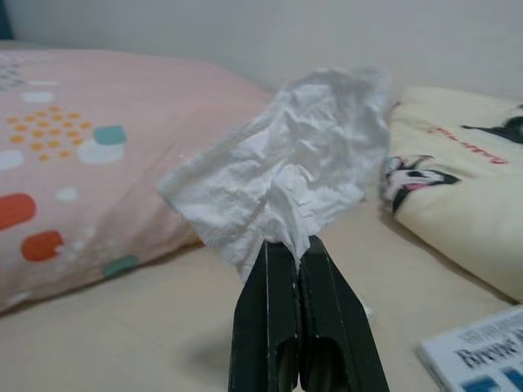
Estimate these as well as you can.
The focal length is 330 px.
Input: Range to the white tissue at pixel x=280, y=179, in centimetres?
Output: 11.1 cm
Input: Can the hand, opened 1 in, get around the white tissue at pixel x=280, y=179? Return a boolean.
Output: false
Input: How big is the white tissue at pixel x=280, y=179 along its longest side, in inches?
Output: 2.9 in
